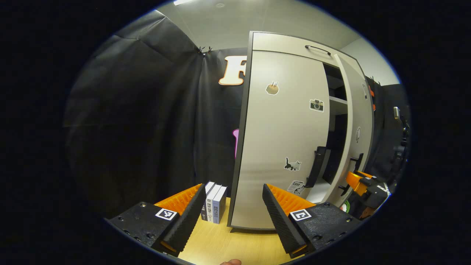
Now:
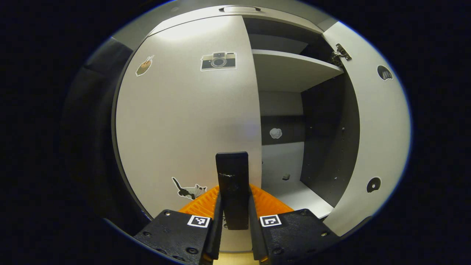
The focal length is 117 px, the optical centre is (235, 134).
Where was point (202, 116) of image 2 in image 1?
[309, 130]
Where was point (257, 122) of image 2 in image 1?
[326, 136]
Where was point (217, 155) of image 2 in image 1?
[317, 146]
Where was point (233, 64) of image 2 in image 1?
[322, 109]
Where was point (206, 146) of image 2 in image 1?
[307, 143]
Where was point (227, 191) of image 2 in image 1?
[316, 161]
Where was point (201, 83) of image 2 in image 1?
[310, 115]
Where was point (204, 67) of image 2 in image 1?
[311, 107]
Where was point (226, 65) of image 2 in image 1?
[319, 109]
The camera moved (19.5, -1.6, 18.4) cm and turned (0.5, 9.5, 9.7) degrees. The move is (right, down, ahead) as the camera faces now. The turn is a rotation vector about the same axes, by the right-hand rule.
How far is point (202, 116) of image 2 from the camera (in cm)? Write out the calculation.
Match in image 1: (309, 130)
Lens distortion: too large to triangulate
Estimated depth ≈ 13.4 cm
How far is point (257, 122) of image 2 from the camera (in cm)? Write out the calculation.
Match in image 1: (326, 136)
Lens distortion: too large to triangulate
Estimated depth ≈ 13.2 cm
